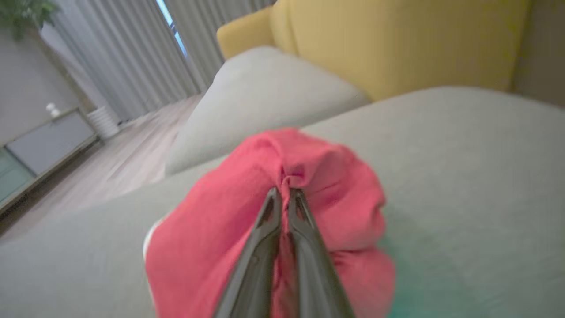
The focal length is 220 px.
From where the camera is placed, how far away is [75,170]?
2.080 meters

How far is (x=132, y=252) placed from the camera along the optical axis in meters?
0.226

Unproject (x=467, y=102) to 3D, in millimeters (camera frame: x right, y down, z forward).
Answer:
(254, -102, 291)

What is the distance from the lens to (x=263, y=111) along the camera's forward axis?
1.853 feet

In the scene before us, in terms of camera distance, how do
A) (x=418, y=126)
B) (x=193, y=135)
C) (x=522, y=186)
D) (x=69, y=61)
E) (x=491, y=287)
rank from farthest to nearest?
(x=69, y=61)
(x=193, y=135)
(x=418, y=126)
(x=522, y=186)
(x=491, y=287)

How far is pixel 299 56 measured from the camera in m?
1.375

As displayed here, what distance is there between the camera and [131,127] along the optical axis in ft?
9.236

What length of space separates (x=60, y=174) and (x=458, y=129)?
3.126 metres

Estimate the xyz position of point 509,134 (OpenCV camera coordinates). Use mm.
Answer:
(231, -43, 213)

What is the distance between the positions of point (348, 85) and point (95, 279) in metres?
0.613

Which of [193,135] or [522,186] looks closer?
[522,186]

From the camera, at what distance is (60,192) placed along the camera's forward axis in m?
1.704

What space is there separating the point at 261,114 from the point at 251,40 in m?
2.189

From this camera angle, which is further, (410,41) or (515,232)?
(410,41)

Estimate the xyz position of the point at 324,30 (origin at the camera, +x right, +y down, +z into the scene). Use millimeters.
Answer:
(143, -503, 739)

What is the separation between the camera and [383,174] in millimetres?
213

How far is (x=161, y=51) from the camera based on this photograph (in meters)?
2.959

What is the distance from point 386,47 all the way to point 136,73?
368.5 centimetres

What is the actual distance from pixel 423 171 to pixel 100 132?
3432 mm

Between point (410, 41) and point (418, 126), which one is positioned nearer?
point (418, 126)

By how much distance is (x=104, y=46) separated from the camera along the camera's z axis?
2.818m

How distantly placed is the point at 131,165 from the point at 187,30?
2.268 m

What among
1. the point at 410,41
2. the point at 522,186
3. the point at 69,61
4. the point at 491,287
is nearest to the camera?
the point at 491,287
